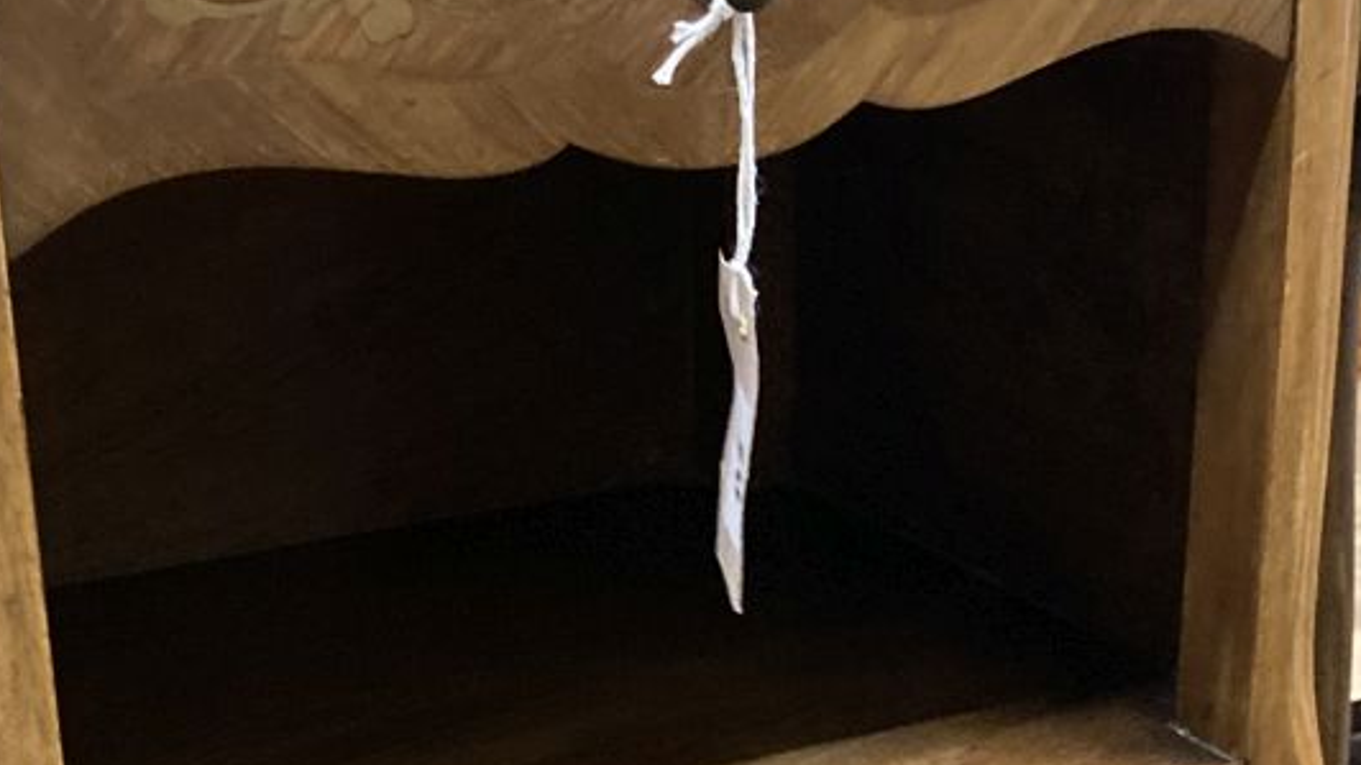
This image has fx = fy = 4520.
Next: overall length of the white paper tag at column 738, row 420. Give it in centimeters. about 8.0 cm
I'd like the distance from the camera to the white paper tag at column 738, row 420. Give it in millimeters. about 1073 mm
